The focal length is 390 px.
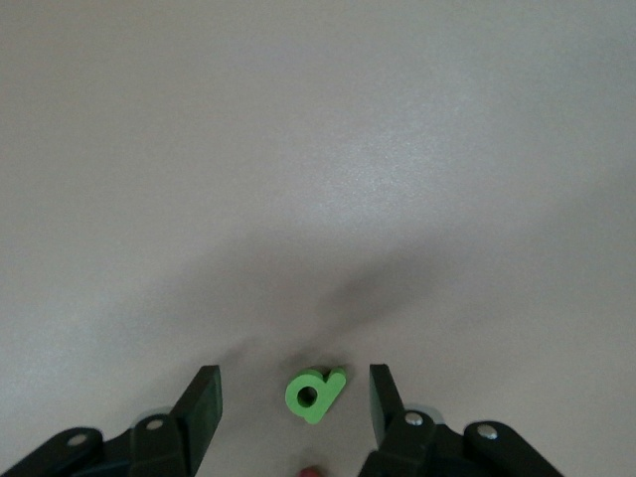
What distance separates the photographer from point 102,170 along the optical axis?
212 mm

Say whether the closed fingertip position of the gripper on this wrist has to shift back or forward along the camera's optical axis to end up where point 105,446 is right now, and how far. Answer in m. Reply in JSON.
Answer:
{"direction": "back", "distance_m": 0.055}

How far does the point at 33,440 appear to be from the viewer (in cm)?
21.8

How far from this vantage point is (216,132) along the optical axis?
20.9 cm

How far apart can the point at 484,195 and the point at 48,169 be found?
24.1 centimetres

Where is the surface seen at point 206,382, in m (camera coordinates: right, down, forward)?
(-0.041, 0.051, 0.139)

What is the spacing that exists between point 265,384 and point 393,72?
182 millimetres

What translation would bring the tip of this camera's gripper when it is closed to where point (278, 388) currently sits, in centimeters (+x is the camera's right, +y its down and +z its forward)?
(-1.2, 2.2, 4.8)

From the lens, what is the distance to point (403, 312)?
207 mm

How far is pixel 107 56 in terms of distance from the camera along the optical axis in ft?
0.690

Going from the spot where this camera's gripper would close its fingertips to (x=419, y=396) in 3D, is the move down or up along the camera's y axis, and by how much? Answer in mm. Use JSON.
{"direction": "down", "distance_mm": 25}

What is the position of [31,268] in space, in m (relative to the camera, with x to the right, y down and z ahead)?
(-0.164, 0.016, 0.216)

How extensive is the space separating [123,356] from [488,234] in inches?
8.33

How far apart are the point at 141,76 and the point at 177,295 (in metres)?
0.123

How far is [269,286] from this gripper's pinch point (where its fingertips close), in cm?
6.0

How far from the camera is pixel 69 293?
215mm

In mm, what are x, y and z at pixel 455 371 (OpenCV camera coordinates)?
(73, 71, 207)

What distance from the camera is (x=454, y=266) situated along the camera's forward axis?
0.674ft

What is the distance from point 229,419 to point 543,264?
0.625 ft

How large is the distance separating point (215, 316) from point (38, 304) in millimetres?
102

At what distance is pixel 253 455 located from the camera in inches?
8.38

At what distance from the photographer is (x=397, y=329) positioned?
20.8cm
